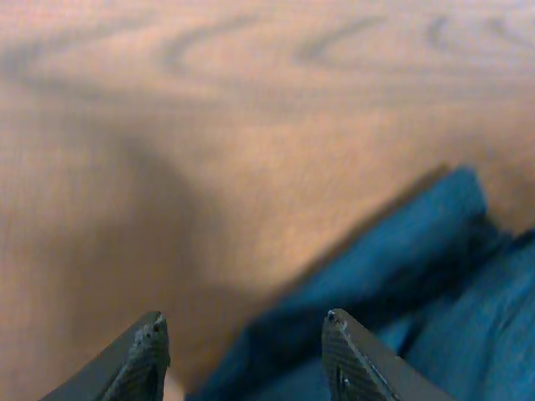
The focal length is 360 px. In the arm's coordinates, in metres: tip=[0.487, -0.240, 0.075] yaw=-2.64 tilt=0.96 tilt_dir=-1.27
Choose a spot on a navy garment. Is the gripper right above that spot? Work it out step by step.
Navy garment: at (475, 299)
Where the gripper would land: (195, 353)
Offset right in the picture ≈ 0.158 m
Offset up in the picture ≈ 0.032 m
Picture right, in the arm's axes = (cos(yaw), sin(yaw)) = (cos(-2.64), sin(-2.64)) = (-0.877, -0.481)
Picture up, in the arm's axes = (-sin(yaw), cos(yaw)) = (0.481, -0.877)
Move = offset right × picture right + offset up × picture up = 0.158 × (-0.877, -0.481) + 0.032 × (0.481, -0.877) = (-0.123, -0.104) m
Goal = tip + move = (0.487, -0.240) + (-0.123, -0.104) = (0.364, -0.344) m
Distance to move = √((-0.123)² + (-0.104)²) = 0.161 m
Lined up (within 0.02 m)? 0.161 ≥ 0.02, so no
